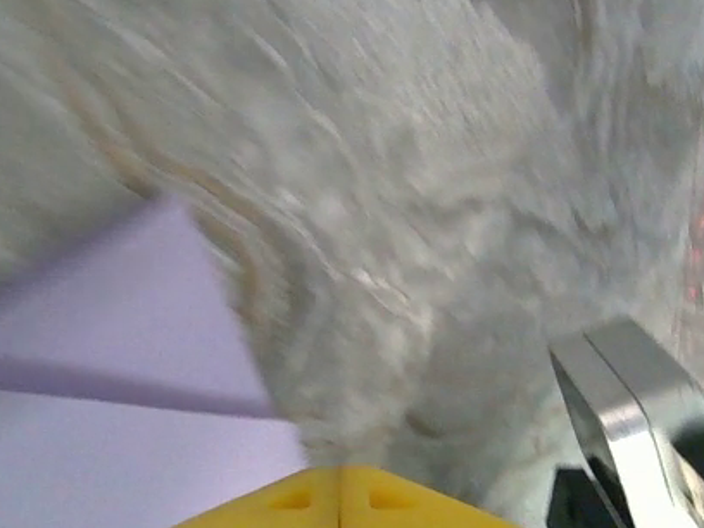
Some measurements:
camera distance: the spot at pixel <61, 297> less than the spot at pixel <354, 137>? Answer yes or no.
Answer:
yes
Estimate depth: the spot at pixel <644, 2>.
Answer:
approx. 26.3cm
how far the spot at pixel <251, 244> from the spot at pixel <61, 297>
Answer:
approx. 4.2cm
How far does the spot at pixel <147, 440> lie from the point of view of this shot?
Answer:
approx. 13.7cm
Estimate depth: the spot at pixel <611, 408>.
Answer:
approx. 14.9cm
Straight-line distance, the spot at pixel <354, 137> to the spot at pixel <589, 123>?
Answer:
approx. 12.2cm
